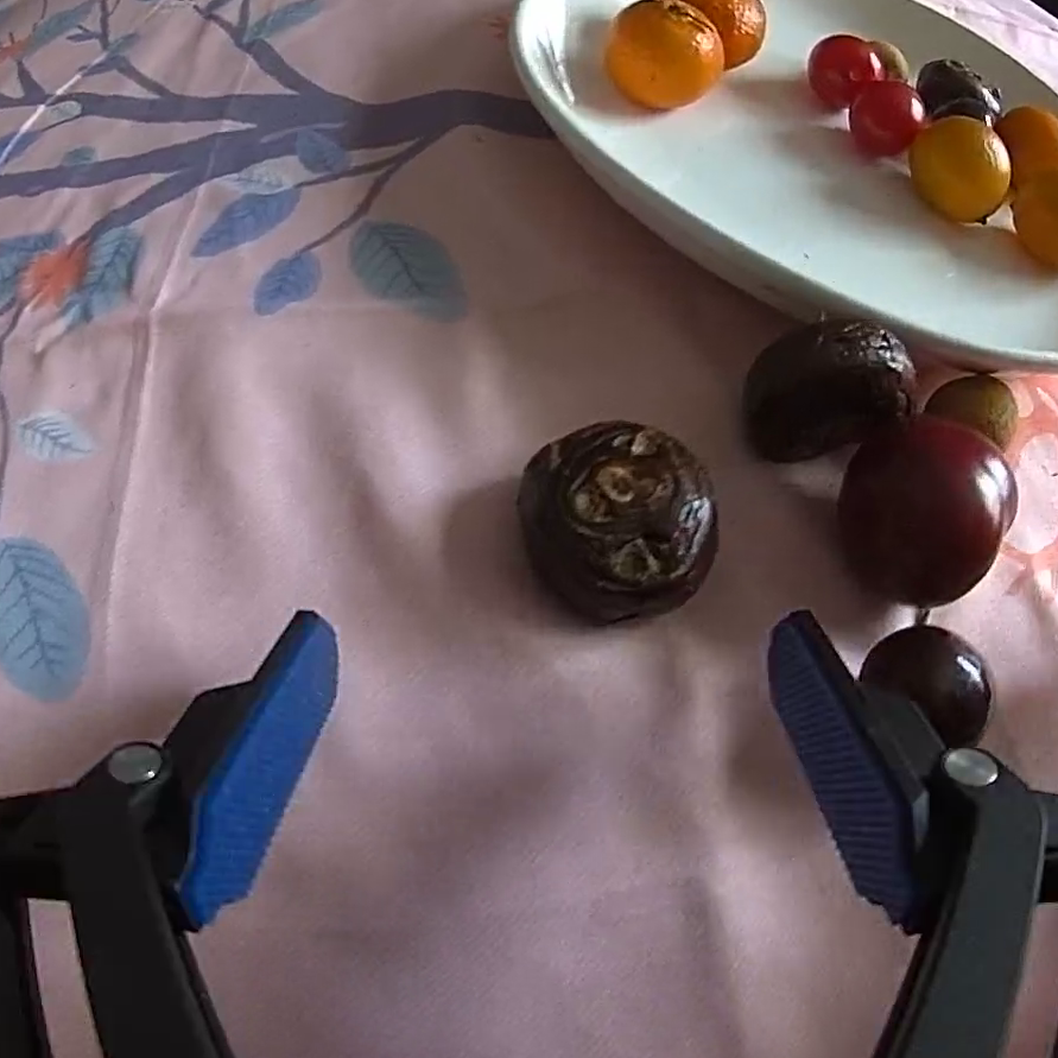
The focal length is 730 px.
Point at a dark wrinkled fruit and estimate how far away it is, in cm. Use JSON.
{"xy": [616, 521], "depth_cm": 13.1}
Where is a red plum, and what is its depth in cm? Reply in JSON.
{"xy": [925, 506], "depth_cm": 12.8}
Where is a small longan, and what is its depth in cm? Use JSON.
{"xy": [974, 409], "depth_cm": 15.4}
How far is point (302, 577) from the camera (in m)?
0.139
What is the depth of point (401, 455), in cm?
15.6
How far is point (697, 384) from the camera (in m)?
0.175
